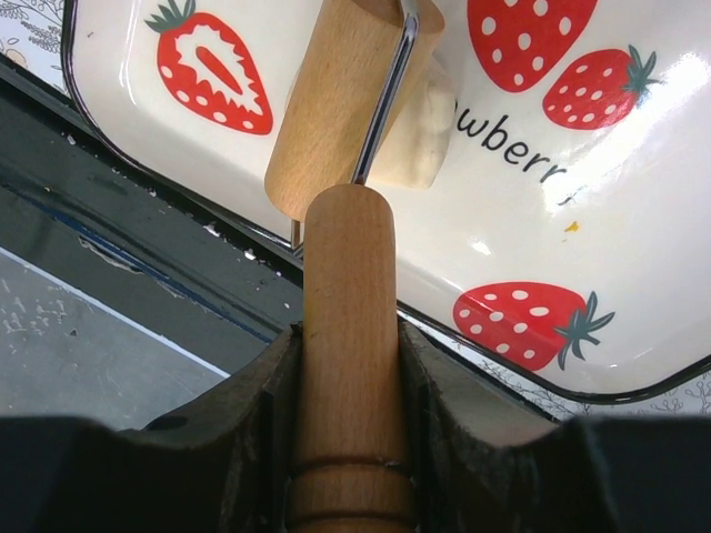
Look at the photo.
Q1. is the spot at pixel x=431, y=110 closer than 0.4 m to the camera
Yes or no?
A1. Yes

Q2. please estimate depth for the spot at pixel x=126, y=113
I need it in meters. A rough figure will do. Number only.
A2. 0.24

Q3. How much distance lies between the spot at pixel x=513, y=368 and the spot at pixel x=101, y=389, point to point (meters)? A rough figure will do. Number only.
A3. 0.35

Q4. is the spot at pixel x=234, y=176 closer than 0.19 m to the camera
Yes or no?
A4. No

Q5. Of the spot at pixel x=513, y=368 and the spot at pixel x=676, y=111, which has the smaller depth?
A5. spot at pixel x=676, y=111

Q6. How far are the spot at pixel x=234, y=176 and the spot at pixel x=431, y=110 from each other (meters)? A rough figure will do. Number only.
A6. 0.11

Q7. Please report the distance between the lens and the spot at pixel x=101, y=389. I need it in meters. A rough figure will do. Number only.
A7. 0.43

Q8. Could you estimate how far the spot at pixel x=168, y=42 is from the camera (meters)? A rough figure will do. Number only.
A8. 0.21

